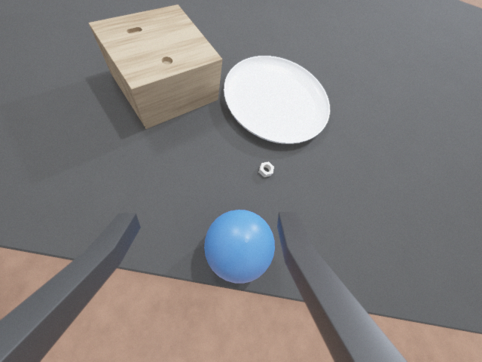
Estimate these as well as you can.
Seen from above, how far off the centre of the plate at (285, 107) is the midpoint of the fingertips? 22.8 cm
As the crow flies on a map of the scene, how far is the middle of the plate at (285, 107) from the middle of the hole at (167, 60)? 14.6 cm
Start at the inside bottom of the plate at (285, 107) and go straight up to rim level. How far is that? 1.1 cm
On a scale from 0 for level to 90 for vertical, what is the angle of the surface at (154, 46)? 0°
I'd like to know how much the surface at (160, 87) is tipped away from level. 90°
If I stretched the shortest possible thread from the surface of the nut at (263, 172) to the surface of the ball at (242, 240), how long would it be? 6.4 cm
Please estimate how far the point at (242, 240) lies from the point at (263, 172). 11.2 cm
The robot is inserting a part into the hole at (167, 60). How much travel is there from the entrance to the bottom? 0.5 cm
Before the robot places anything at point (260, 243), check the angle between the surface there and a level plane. 23°
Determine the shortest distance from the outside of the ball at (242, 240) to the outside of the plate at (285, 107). 10.7 cm
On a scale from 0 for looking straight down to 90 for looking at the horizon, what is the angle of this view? 25°
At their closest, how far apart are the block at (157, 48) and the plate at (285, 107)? 0.8 cm
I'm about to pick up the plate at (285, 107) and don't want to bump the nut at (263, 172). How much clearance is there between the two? 2.9 cm
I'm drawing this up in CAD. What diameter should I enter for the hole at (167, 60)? 1.2 cm
